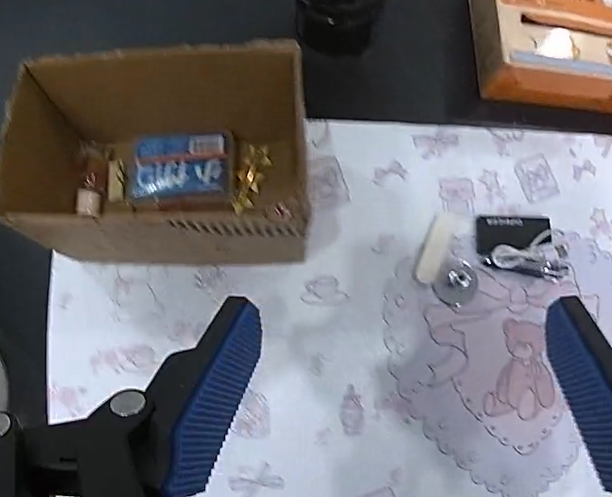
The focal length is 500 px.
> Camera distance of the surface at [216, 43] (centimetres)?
42.3
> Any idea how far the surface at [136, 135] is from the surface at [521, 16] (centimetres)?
33.6
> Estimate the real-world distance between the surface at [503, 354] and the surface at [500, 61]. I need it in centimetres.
24.2
